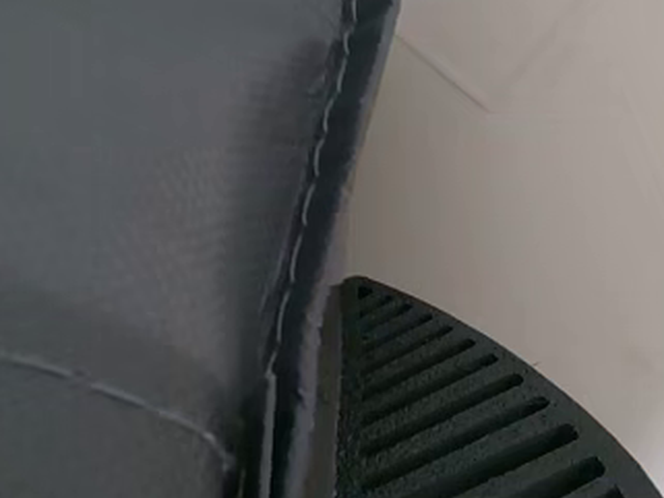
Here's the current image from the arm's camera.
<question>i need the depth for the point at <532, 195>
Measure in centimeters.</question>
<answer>Somewhere near 19.4 centimeters.</answer>
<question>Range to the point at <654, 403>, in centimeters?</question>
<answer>16.7 centimeters or so.</answer>
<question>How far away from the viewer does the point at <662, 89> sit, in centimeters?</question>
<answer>It's 18.0 centimeters away.</answer>
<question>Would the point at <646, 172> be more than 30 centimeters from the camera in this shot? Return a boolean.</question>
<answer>False</answer>
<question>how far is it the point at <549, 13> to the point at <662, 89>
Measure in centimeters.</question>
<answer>Roughly 3.8 centimeters.</answer>
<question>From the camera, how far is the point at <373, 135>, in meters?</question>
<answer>I'd estimate 0.227 meters.</answer>
